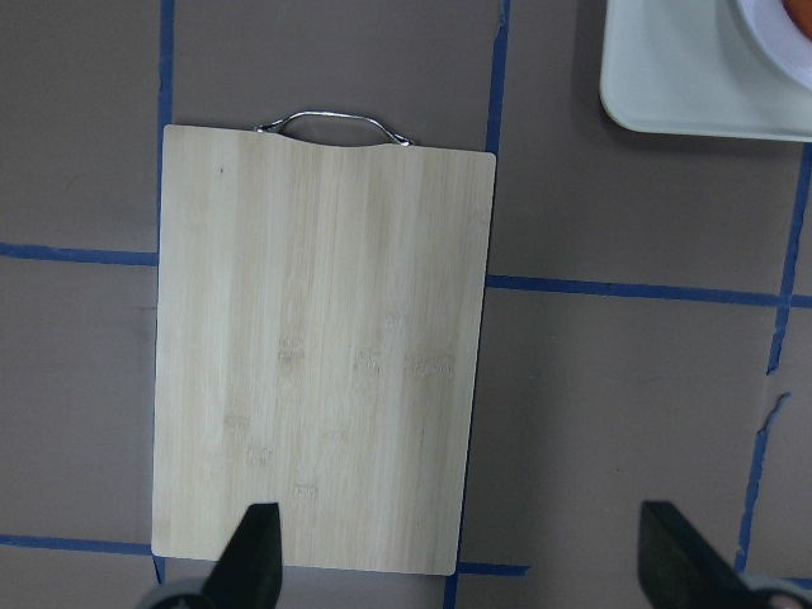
The horizontal offset in the image from the tool tip to the plate at pixel (774, 31) is 251 mm right.
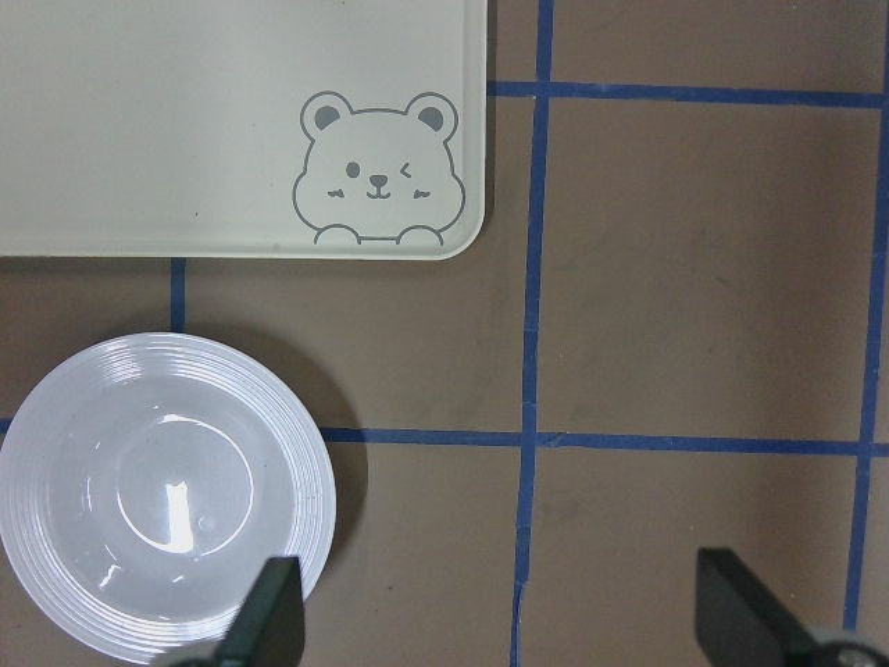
The horizontal offset in the image from the tool tip to the plate at pixel (164, 466) is 208 mm left.
